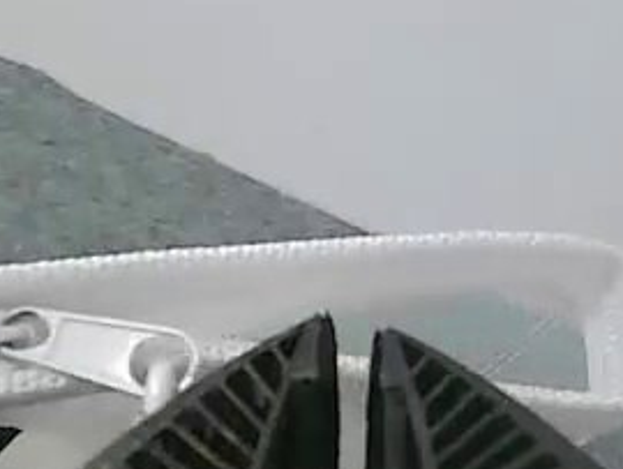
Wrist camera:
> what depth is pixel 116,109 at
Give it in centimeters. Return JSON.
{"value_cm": 56.2}
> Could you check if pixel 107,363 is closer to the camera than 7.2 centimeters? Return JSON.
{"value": false}
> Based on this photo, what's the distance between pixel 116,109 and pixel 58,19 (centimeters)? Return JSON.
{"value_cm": 5.6}
